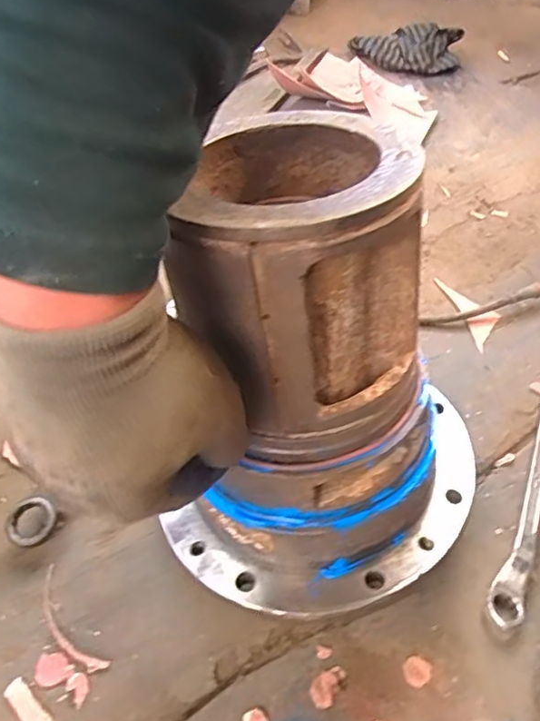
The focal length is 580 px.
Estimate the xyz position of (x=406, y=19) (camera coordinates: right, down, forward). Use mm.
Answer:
(308, -774, 1209)

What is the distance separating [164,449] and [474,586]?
0.303 meters

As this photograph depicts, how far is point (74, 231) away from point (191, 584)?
1.027ft

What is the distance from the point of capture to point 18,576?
0.457 meters

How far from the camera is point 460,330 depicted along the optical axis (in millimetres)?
590

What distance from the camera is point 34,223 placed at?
0.199m

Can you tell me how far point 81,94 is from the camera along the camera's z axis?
185mm

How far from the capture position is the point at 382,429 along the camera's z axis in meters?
0.357

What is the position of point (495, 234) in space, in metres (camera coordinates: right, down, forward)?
(0.288, -0.161, 0.700)

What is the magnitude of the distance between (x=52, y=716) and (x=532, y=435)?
0.419 m

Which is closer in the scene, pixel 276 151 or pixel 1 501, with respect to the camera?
pixel 276 151

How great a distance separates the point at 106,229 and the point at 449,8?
135.4cm

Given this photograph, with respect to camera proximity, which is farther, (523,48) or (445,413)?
(523,48)

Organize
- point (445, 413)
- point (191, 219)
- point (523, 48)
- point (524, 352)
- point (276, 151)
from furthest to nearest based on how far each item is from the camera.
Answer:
1. point (523, 48)
2. point (524, 352)
3. point (445, 413)
4. point (276, 151)
5. point (191, 219)

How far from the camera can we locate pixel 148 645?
0.423 m

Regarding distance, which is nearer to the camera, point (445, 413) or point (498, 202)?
point (445, 413)

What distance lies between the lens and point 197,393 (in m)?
0.257

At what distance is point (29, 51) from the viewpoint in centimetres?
17.9

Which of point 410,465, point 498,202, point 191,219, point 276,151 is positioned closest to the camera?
point 191,219

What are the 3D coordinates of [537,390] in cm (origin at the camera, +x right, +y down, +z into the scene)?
(26.0, 2.7, 54.5)

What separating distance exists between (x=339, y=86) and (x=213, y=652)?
83.2 cm

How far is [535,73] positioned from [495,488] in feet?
2.921

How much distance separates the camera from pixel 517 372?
561mm
